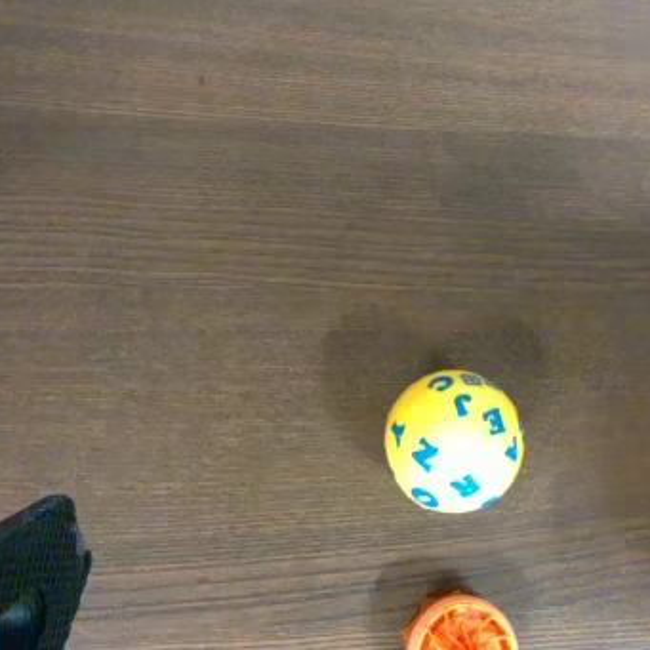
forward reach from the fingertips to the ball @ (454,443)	14.6 cm
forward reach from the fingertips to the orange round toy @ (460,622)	12.4 cm
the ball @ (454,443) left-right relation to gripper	right
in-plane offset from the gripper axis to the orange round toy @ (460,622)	3.6 cm to the right / 18.6 cm down
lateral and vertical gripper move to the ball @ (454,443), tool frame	3.1 cm to the right / 9.9 cm down
